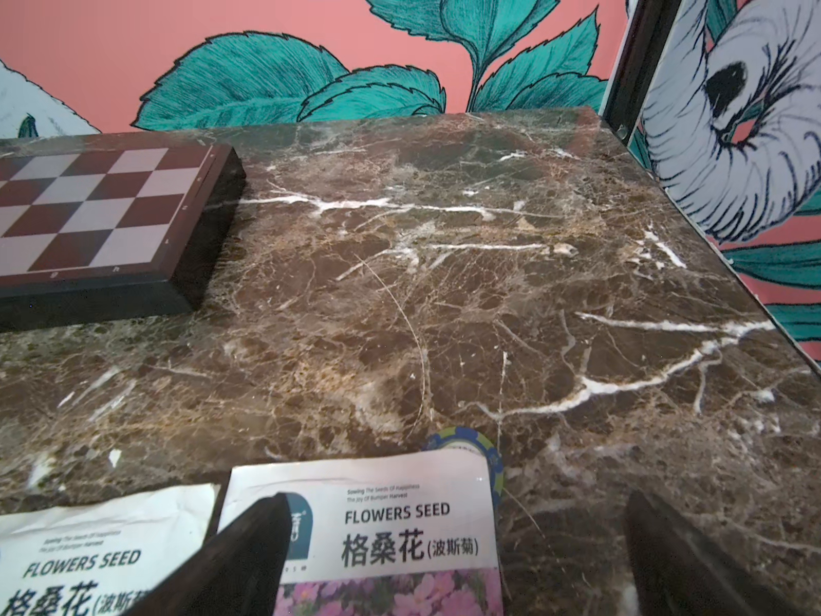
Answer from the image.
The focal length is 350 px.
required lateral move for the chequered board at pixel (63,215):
Left.
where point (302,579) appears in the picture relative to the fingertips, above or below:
Below.
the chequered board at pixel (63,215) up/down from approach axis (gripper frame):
Up: 45 millimeters.
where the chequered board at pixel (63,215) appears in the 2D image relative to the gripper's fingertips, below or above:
Above.
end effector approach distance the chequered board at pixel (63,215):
157 millimeters.
